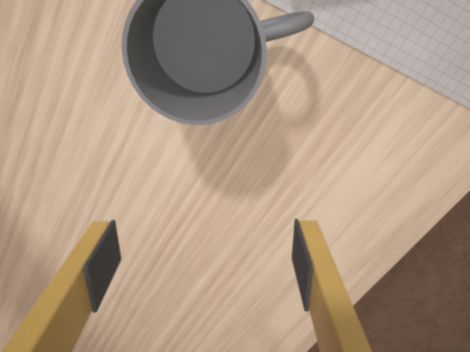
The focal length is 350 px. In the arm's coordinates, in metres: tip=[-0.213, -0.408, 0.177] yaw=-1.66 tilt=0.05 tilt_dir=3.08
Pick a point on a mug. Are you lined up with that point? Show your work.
Mug: at (200, 55)
Spot straight below the gripper: (221, 95)
Offset right in the picture ≈ -0.016 m
Offset up in the picture ≈ 0.035 m
Picture right, in the arm's axes = (cos(yaw), sin(yaw)) = (cos(-1.66), sin(-1.66)) = (-0.089, -0.996)
Picture up, in the arm's axes = (-sin(yaw), cos(yaw)) = (0.996, -0.089)
Move = offset right * picture right + offset up * picture up = -0.016 * (-0.089, -0.996) + 0.035 * (0.996, -0.089) = (0.036, 0.013) m
New position = tip + move = (-0.213, -0.408) + (0.036, 0.013) = (-0.177, -0.395) m
Distance to move = sqrt(0.036^2 + 0.013^2) = 0.038 m
Lined up (within 0.02 m)? 0.038 >= 0.02, so no
